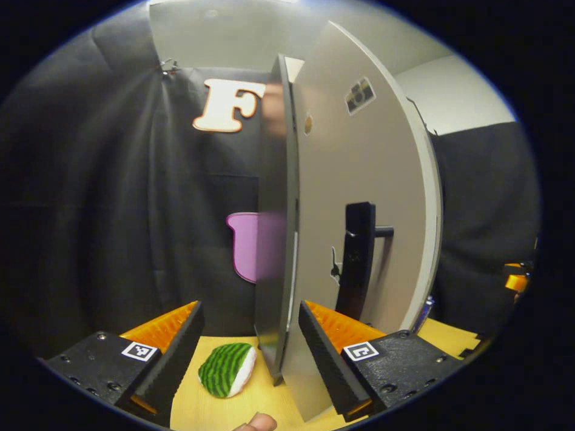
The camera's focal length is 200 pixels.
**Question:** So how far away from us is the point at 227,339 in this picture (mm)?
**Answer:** 571

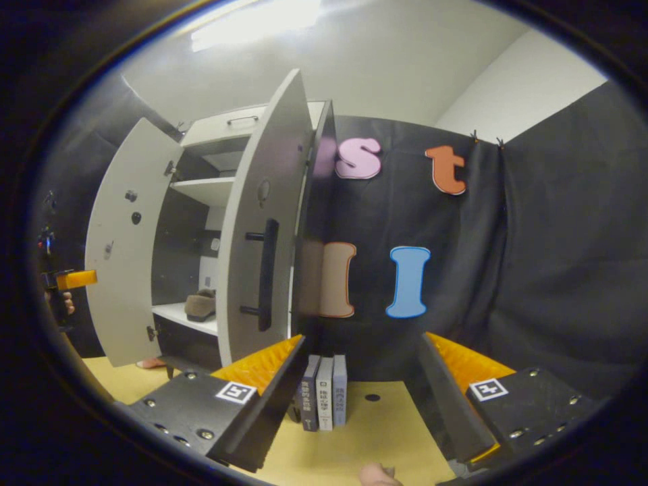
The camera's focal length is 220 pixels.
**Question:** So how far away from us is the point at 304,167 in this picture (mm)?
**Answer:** 491

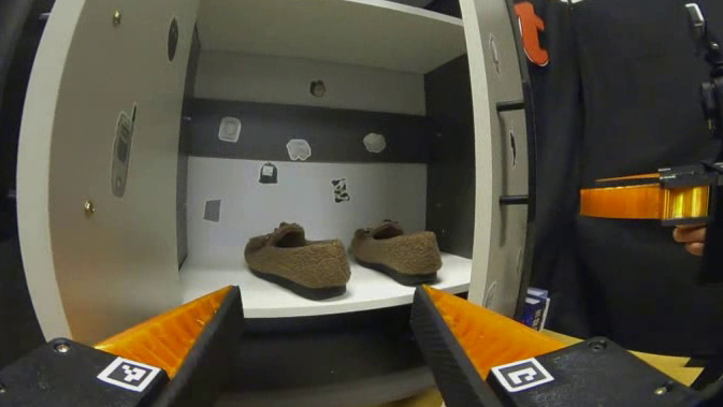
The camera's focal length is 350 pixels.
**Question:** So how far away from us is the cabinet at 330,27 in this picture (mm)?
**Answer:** 477

